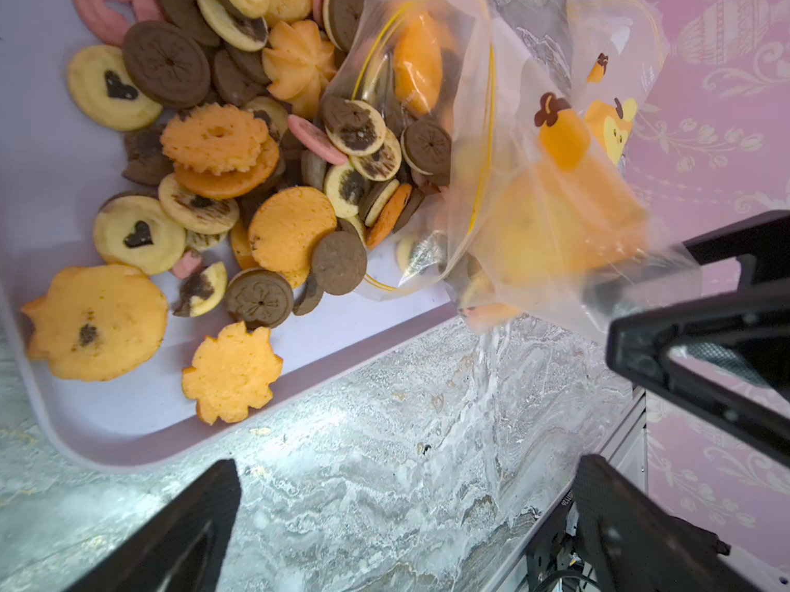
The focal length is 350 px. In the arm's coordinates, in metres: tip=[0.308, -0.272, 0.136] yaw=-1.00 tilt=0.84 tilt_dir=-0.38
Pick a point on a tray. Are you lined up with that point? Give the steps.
Tray: at (34, 163)
Where the gripper would land if lowered straight down: (265, 381)
Offset right in the image ≈ -0.079 m
Offset up in the image ≈ 0.090 m
Image right, in the arm's axes = (cos(yaw), sin(yaw)) = (cos(-1.00), sin(-1.00)) = (0.540, -0.841)
Image up, in the arm's axes = (-sin(yaw), cos(yaw)) = (0.841, 0.540)
Move = offset right · image right + offset up · image up = -0.079 · (0.540, -0.841) + 0.090 · (0.841, 0.540) = (0.033, 0.115) m
New position = tip + move = (0.308, -0.272) + (0.033, 0.115) = (0.341, -0.157) m
Length of the move = √(0.033² + 0.115²) = 0.120 m
Lined up (within 0.02 m)? 0.120 ≥ 0.02, so no
